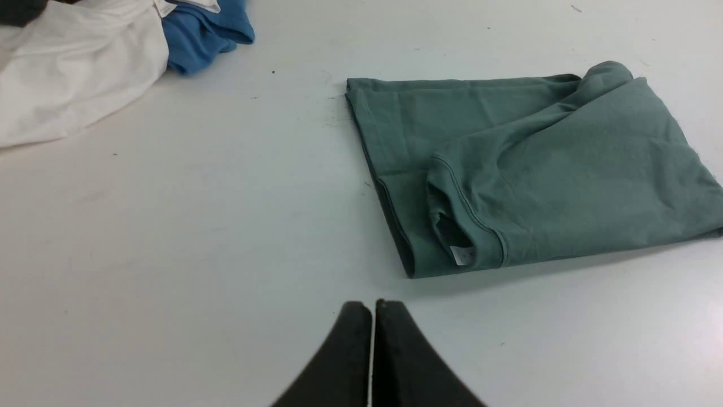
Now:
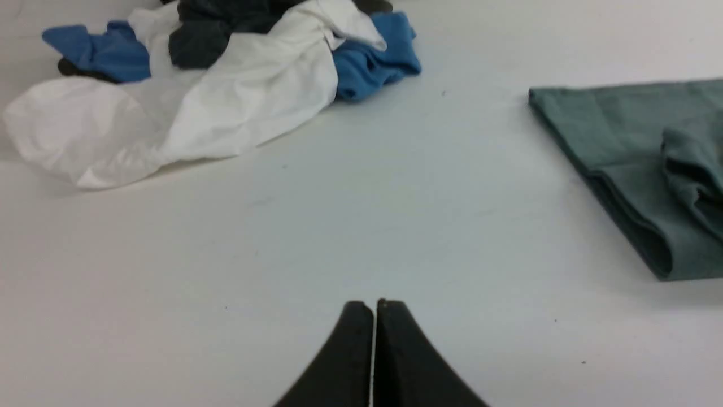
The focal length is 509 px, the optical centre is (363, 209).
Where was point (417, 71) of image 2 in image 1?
[250, 40]
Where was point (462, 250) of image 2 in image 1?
[273, 250]
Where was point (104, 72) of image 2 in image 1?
out of view
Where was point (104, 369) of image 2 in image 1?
out of view
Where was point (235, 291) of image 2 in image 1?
[74, 293]
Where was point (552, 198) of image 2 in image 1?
[348, 200]
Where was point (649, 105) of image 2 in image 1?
[437, 108]
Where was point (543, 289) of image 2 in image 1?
[328, 285]
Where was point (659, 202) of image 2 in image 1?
[417, 217]
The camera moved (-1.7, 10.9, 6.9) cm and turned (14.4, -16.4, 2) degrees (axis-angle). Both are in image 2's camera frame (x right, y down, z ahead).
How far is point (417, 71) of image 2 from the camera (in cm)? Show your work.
In image 1: (250, 40)
Lens distortion: small
Without the rotation = (250, 40) rotated by (-14.4, 16.4, -2) degrees = (397, 178)
Parallax in y = 178 - 71 = 107 px
Pixels from centre = 178 - 209 = -31 px
Depth = (focal length × move down - pixels from centre × move ahead) / parallax = (509 × 10.9 - (-31) × 6.9) / 107 = (5548.1 - (-213.9)) / 107 = 5762 / 107 = 53.9 cm
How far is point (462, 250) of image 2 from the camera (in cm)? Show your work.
In image 1: (273, 250)
Lens distortion: small
Without the rotation = (273, 250) rotated by (-14.4, 16.4, -2) degrees = (424, 385)
Parallax in y = 385 - 250 = 135 px
Pixels from centre = 385 - 209 = 176 px
Depth = (focal length × move down - pixels from centre × move ahead) / parallax = (509 × 10.9 - 176 × 6.9) / 135 = (5548.1 - 1214.4) / 135 = 4333.7 / 135 = 32.1 cm
